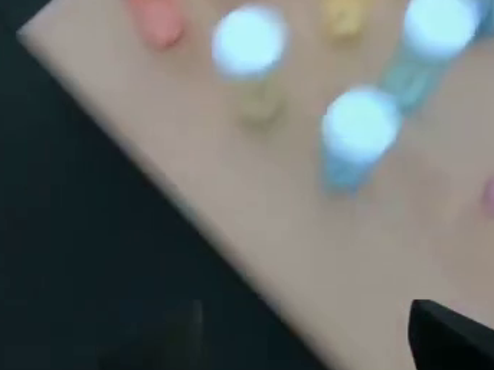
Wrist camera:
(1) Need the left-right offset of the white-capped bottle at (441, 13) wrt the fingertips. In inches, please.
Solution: right 2.2in
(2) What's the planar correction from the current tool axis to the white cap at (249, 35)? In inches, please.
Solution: left 0.6in, up 2.6in
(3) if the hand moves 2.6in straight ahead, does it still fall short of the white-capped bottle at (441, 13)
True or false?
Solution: true
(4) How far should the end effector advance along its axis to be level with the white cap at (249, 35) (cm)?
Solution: approx. 9.6cm
